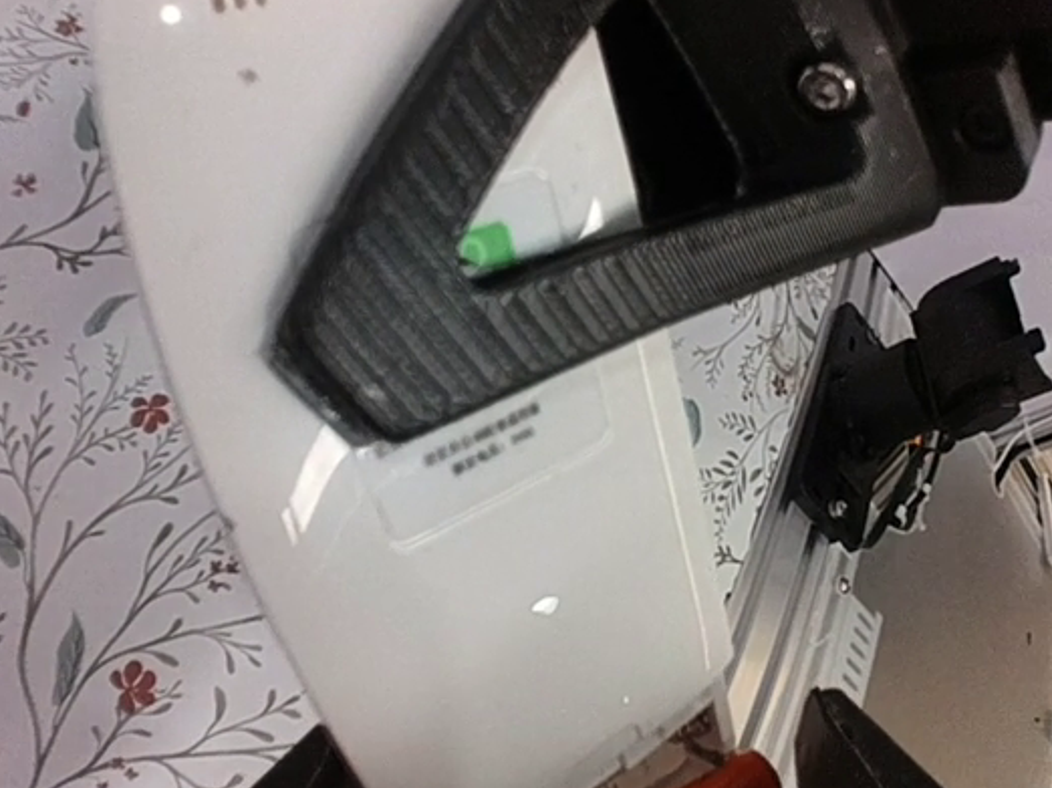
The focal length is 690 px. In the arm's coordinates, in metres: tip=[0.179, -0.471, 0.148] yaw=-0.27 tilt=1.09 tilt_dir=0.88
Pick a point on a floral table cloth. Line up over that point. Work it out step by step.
Floral table cloth: pixel (127, 690)
Where the gripper would land: (597, 732)
Offset right in the picture ≈ -0.063 m
Offset up in the picture ≈ -0.005 m (measured parallel to the ground, though from here the point appears above the landing spot)
Picture right, in the arm's axes = (cos(yaw), sin(yaw)) = (cos(-0.27), sin(-0.27)) = (0.964, -0.267)
Picture up, in the arm's axes = (-sin(yaw), cos(yaw)) = (0.267, 0.964)
Move = offset right × picture right + offset up × picture up = -0.063 × (0.964, -0.267) + (-0.005) × (0.267, 0.964) = (-0.062, 0.012) m
Goal = tip + move = (0.179, -0.471) + (-0.062, 0.012) = (0.117, -0.459) m
Length of the move = √((-0.062)² + 0.012²) = 0.063 m
Lined up already (within 0.02 m)? 0.063 ≥ 0.02, so no
